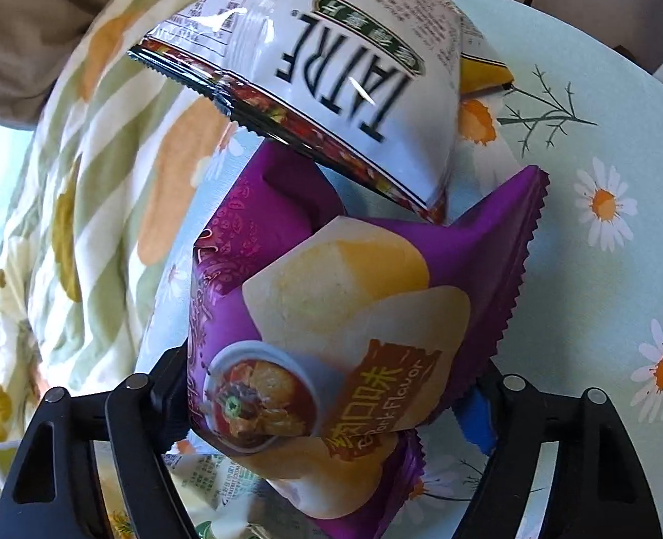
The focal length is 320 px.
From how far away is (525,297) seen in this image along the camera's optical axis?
116 millimetres

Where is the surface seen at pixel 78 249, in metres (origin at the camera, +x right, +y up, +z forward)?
(-0.413, 0.020, 0.397)

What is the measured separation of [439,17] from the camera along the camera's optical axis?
0.065 meters

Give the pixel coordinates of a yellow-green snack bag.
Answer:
(236, 537)

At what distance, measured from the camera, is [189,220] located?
0.177m

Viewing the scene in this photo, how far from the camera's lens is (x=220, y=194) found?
163mm

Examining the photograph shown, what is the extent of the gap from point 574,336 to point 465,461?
0.076 meters

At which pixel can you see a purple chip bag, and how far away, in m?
(328, 311), 0.057 m

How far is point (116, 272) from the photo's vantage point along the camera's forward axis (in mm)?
425

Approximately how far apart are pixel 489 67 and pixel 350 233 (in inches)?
3.96

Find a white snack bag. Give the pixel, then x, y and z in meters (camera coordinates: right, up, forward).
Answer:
[354, 59], at (0.005, 0.045, 0.058)

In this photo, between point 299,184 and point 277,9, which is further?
point 299,184

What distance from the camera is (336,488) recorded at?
69mm

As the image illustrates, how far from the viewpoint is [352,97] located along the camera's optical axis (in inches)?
2.39

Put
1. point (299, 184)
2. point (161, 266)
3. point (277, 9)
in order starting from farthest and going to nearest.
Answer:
point (161, 266) > point (299, 184) > point (277, 9)

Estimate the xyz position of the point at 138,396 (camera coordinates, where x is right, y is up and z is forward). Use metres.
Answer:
(-0.050, -0.035, 0.067)

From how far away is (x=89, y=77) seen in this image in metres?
0.478

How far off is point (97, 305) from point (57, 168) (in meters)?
0.399

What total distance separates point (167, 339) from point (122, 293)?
34.8cm

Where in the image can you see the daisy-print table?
(611, 151)
